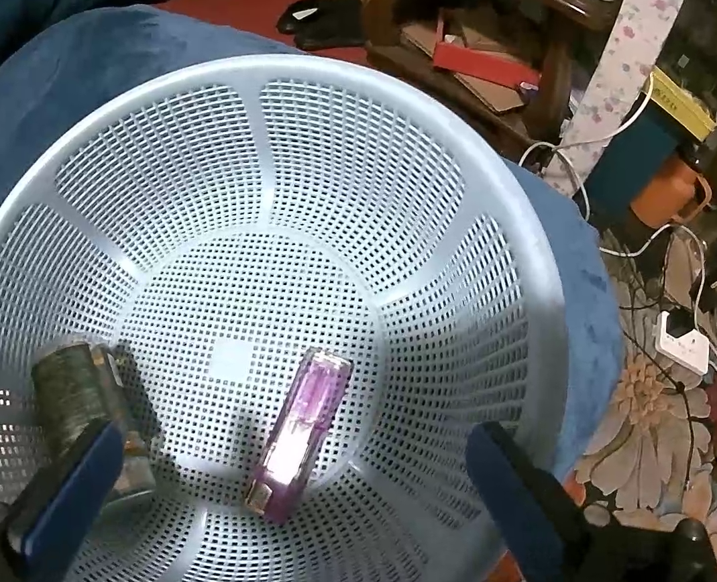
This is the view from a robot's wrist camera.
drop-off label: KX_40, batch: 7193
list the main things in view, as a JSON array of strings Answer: ["plastic basket with holes", "shiny purple item", "dark green cylindrical item", "blue fabric", "white power strip", "white cable", "orange mug-like container", "floral patterned floor covering", "gripper fingers"]
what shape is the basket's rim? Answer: The rim is round.
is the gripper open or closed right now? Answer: open
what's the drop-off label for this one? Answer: KX_40
Please tell me the depth of the purple lighter near (300, 432) as seen from the camera. (in centimeters) Answer: The purple lighter near (300, 432) appears at a camera distance of 16.4 cm.
